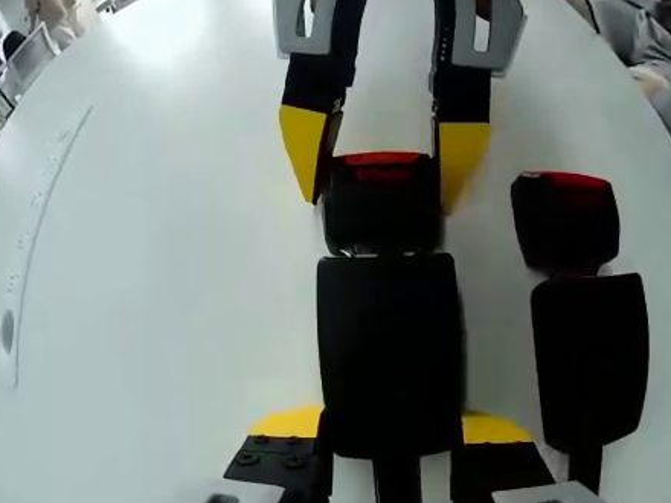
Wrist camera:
In this photo, does the spot at [116, 214] lie less than 100 millimeters from the point the shot was taken from?
No
Which one is closer to the lens, the spot at [551, 273] or the spot at [526, 54], in this image?
The spot at [551, 273]
Give the 3D distance separating the spot at [526, 54] and the spot at [116, 214]. Use mm.
332 millimeters
What distance separates the spot at [616, 253] from the camera in mm?
109 millimeters
Camera distance of the spot at [470, 314] in mm?
131 millimeters
what's the real distance the spot at [601, 163] to the spot at [118, 180]
Use mm.
333 millimeters
i need the depth for the spot at [601, 163]
Use mm.
150 millimeters
From the camera, how far is the spot at [118, 180] in mm?
195 millimeters
